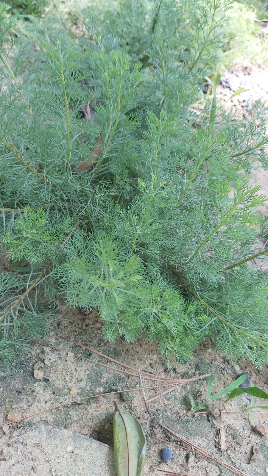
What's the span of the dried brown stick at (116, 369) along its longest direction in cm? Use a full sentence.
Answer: The object referred to as the dried brown stick at (116, 369) is roughly 21.5 cm long.
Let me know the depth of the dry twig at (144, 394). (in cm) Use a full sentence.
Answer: The photo places the dry twig at (144, 394) at a depth of 49.7 cm.
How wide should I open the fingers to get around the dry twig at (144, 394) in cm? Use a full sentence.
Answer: The real width of the dry twig at (144, 394) is roughly 0.2 cm.
